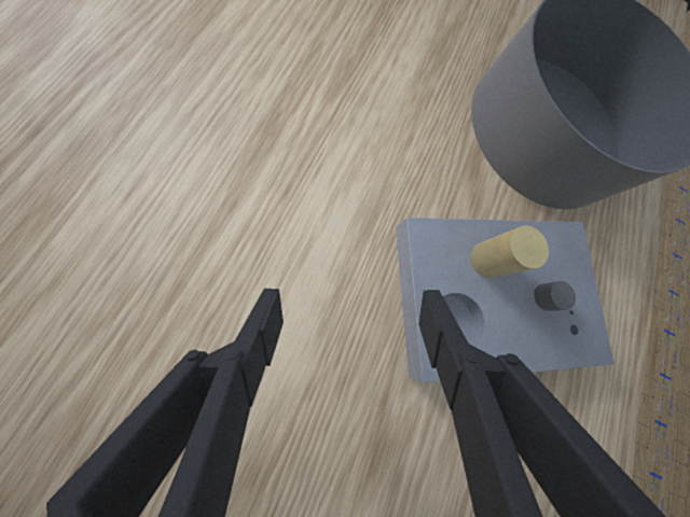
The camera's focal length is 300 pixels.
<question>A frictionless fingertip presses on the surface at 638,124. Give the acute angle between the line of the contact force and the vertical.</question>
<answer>90°</answer>
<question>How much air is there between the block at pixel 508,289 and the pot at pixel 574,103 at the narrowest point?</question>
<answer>1.0 inches</answer>
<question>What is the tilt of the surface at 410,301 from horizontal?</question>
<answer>89°</answer>
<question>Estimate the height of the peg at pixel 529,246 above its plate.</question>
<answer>1.8 inches</answer>
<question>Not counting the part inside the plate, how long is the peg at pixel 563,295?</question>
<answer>0.7 inches</answer>
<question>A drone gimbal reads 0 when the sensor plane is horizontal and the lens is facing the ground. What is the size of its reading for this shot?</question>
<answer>17°</answer>
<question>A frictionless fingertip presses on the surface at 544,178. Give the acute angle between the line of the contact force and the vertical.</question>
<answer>90°</answer>
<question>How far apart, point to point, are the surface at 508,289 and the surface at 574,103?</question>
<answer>10.6 inches</answer>
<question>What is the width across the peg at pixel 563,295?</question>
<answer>0.9 inches</answer>
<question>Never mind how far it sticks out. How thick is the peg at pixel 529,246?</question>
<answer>1.2 inches</answer>
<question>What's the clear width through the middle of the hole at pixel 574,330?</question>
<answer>0.4 inches</answer>
